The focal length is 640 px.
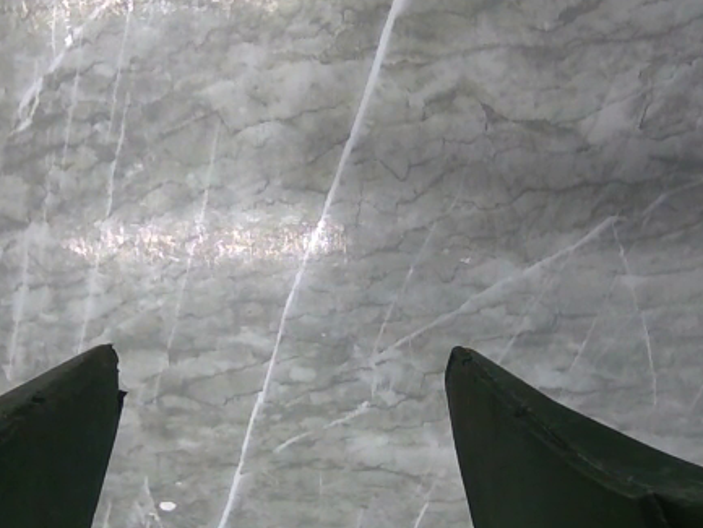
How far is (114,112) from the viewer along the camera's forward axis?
21.1cm

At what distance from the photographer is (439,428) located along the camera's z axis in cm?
23.8

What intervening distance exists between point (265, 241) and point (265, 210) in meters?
0.011

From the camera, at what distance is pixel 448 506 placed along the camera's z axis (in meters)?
0.250

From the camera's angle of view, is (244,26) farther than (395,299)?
No

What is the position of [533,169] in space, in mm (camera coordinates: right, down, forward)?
(55, -28, 199)

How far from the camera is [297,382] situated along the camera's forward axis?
240mm

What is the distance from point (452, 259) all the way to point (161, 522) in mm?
180

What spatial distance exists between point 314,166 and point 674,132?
10.6 cm

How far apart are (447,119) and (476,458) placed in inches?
4.31

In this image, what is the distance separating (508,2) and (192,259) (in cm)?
13.1

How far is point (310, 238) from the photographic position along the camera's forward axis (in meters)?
0.218

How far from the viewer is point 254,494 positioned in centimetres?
26.4

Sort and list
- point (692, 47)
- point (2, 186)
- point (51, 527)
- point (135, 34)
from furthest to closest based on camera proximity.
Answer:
point (2, 186), point (135, 34), point (692, 47), point (51, 527)

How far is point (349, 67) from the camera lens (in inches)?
7.70

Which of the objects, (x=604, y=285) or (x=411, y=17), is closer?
(x=411, y=17)

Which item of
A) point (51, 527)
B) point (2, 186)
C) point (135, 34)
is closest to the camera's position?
point (51, 527)

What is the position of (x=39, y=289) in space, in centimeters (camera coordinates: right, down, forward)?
(-12.3, 1.0, 24.3)

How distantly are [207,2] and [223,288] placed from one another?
3.77 inches

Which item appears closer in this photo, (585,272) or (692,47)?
(692,47)

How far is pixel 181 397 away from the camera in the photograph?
25.1 centimetres

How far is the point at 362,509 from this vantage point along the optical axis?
0.845 feet

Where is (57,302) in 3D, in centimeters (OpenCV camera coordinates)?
(-11.6, 1.5, 24.3)
